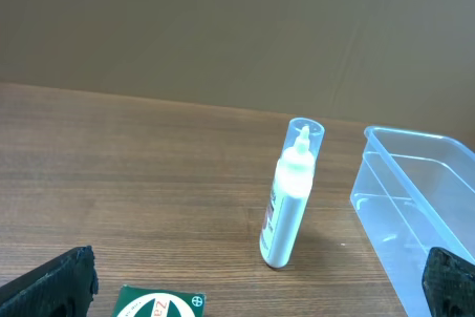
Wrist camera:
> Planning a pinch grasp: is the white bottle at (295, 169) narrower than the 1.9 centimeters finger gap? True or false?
false
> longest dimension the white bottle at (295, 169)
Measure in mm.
139 millimeters
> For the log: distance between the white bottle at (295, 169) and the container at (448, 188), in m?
0.245 meters
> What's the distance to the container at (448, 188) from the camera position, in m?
0.412 meters
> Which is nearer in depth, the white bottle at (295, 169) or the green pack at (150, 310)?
the green pack
